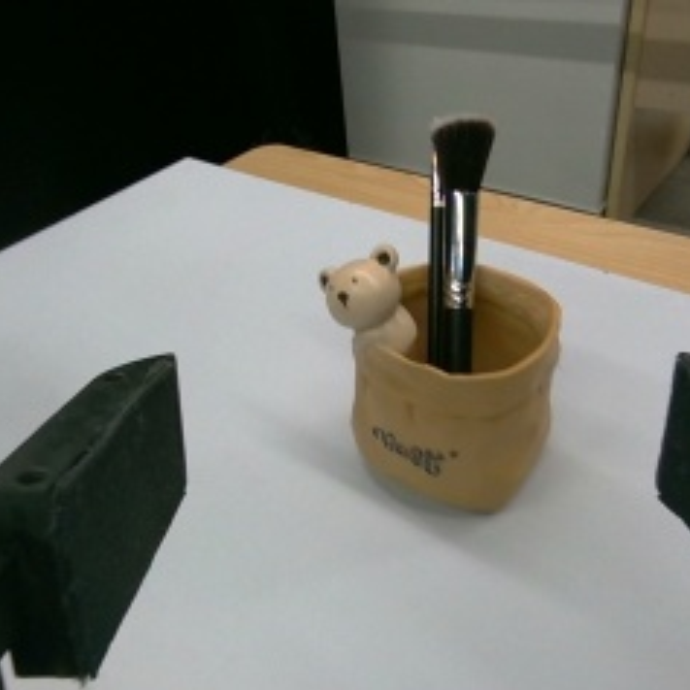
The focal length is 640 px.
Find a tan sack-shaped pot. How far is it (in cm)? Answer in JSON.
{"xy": [458, 397], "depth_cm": 21.5}
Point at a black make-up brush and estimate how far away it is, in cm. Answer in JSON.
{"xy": [455, 231], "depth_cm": 24.6}
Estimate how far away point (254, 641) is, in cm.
22.8
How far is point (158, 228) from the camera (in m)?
0.49
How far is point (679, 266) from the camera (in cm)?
40.9
